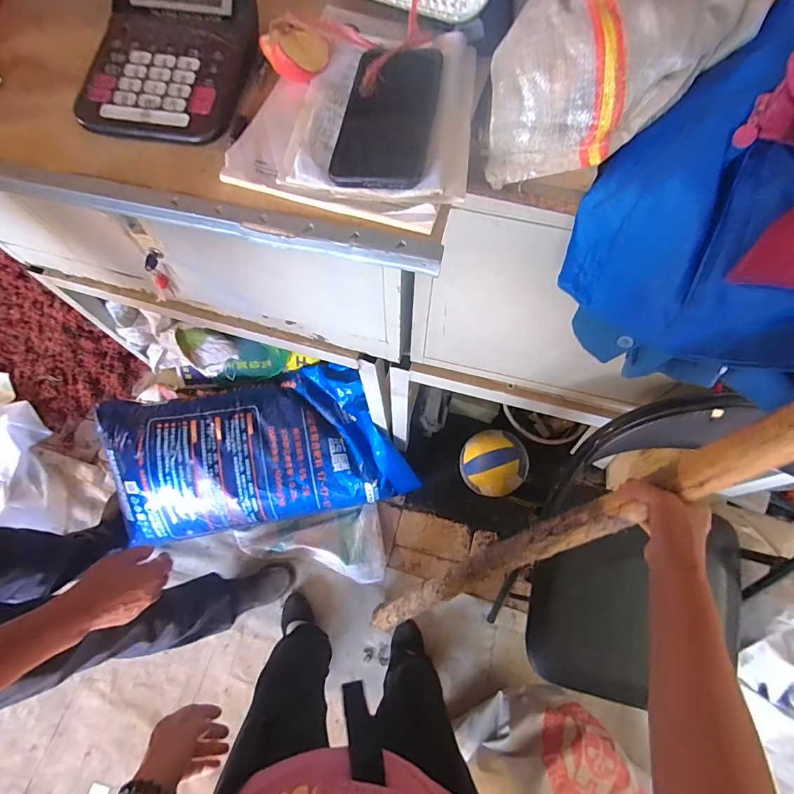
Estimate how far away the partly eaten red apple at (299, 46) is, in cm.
37.4
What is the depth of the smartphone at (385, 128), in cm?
35.8
